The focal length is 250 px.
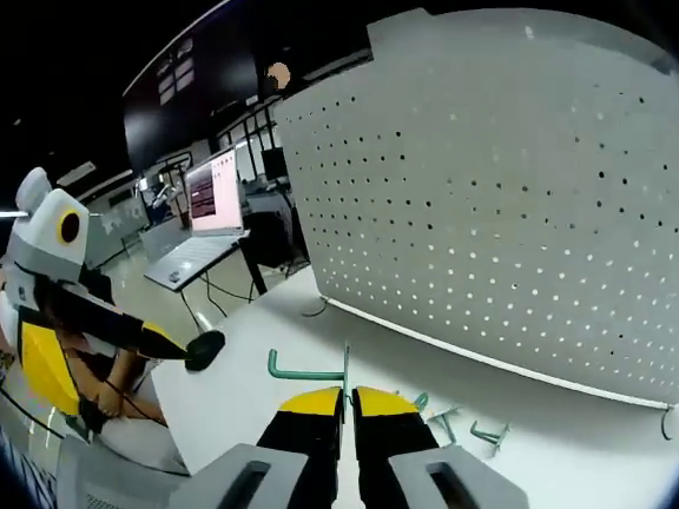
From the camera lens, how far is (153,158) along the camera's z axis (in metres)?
0.587

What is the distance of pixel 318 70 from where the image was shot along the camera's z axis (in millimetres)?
3466

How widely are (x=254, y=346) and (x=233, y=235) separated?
363 mm

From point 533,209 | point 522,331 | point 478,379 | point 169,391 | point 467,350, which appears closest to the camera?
point 533,209

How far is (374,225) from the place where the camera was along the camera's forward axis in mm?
322

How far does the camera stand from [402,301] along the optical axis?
0.344 meters

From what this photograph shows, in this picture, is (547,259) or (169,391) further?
(169,391)

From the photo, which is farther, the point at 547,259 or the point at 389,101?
the point at 389,101

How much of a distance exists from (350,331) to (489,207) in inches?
11.36

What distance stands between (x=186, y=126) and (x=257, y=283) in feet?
1.918

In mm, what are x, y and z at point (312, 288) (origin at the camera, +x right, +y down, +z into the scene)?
(-59, 75, 551)

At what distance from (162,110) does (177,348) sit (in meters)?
0.707

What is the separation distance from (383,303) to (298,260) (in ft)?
8.240

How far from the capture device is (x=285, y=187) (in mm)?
2664

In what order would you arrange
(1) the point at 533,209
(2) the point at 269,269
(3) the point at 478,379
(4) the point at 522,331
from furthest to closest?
1. (2) the point at 269,269
2. (3) the point at 478,379
3. (4) the point at 522,331
4. (1) the point at 533,209

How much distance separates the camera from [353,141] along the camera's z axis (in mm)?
285

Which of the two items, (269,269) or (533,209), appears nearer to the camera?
(533,209)

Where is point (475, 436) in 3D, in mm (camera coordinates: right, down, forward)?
(148, 195, 186)

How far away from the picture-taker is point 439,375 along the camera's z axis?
280mm

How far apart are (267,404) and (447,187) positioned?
34.9 cm

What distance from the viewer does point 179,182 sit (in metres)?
3.894

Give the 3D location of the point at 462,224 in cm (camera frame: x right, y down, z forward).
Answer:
(12.7, -3.3, 23.5)

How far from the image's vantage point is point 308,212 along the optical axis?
41.0 cm
